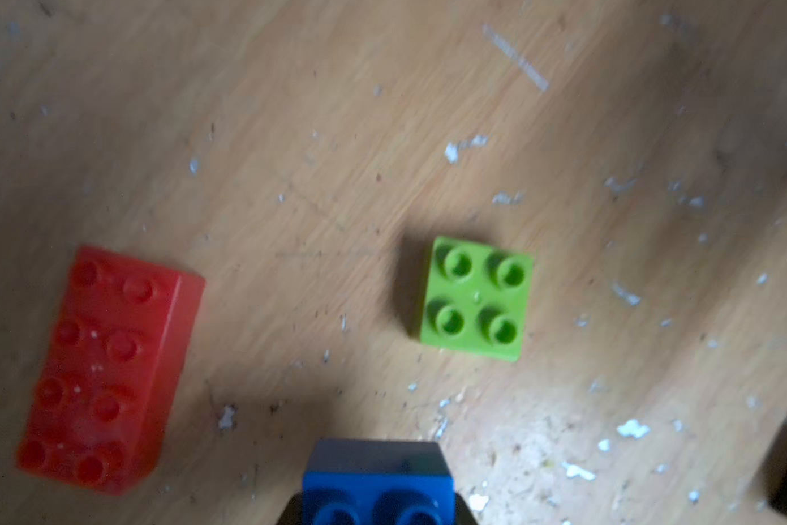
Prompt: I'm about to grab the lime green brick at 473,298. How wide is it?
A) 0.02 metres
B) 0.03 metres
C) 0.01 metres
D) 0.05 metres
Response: B

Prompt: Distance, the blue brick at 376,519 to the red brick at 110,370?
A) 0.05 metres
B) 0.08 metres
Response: B

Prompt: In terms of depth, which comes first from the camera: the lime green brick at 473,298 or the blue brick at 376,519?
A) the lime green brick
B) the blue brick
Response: B

